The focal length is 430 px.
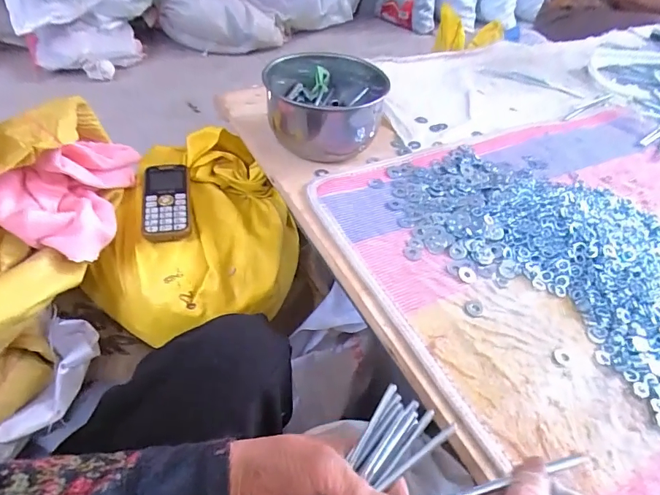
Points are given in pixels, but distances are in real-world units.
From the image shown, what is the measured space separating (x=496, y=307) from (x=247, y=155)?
1.300 ft

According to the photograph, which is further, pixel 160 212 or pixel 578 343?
pixel 160 212

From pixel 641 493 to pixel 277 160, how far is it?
1.663ft

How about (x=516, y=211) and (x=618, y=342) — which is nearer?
(x=618, y=342)

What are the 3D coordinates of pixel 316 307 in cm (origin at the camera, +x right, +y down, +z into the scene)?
(-1.9, 8.8, 64.0)

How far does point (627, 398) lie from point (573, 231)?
188mm

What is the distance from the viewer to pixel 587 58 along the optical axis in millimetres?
1002

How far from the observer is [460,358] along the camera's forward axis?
1.272 feet

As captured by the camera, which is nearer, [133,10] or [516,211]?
[516,211]

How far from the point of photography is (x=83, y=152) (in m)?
0.529

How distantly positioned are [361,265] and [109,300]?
325 millimetres

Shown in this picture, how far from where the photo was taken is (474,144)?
26.07 inches

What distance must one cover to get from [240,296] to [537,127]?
560 mm

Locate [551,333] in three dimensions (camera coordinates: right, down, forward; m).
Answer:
(0.220, 0.085, 0.420)

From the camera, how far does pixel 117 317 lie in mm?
549

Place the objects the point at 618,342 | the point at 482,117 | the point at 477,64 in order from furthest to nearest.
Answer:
the point at 477,64, the point at 482,117, the point at 618,342

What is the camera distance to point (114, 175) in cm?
55.7

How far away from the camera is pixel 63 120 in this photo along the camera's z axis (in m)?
0.495

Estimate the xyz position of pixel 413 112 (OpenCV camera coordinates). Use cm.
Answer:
(13.7, -22.1, 69.8)

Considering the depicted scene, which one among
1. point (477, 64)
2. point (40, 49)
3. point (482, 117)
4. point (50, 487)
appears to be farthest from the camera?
point (40, 49)

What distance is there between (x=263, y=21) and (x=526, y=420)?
58.74 inches

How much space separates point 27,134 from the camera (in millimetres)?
471

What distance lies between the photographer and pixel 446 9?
1450mm
